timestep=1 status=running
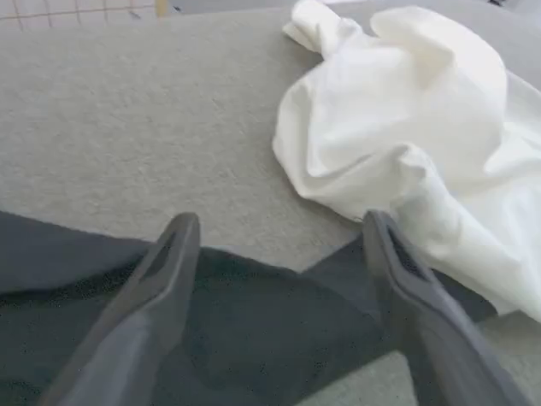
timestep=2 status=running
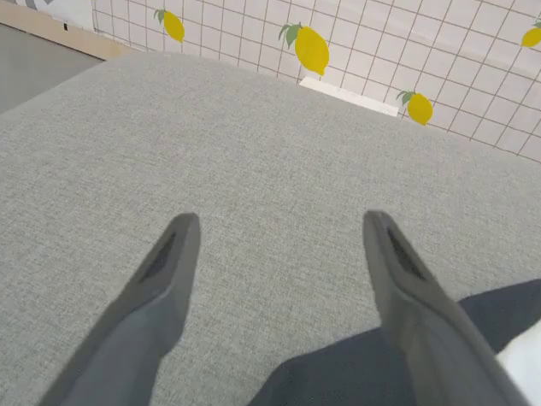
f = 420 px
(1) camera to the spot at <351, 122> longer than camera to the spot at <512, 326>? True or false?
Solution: True.
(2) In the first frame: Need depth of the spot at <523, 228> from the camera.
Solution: Looks like 20.1 cm.
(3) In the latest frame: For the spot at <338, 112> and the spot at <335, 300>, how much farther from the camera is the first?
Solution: The spot at <338, 112> sits 17.5 cm further back.
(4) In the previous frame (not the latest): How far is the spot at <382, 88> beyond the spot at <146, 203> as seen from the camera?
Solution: Looks like 3.7 cm.
